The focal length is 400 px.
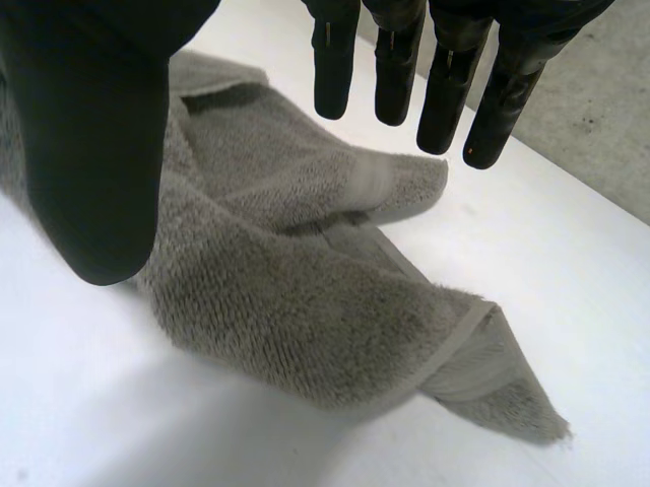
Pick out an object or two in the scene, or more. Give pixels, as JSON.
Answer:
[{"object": "towel", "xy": [306, 285]}]

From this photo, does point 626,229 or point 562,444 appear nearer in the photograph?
point 562,444

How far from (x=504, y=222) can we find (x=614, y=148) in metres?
0.287

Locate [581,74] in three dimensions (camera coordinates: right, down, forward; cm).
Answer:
(38.7, -24.7, 58.9)

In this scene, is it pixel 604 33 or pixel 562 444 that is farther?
pixel 604 33

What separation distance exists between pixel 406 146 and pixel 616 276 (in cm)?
29.1

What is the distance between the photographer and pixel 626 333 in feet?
1.312

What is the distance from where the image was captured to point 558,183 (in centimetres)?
58.6

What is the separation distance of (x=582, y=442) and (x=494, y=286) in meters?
0.143

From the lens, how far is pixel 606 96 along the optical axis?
0.578 m

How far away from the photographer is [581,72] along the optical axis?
1.929 ft

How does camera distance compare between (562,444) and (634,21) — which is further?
(634,21)

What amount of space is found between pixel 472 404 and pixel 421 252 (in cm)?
15.0

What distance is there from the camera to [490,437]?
10.90 inches

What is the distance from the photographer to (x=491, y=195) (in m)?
0.492

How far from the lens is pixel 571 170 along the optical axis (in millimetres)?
636

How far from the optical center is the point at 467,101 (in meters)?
0.695

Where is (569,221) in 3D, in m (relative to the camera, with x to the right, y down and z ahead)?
(0.322, -0.024, 0.515)
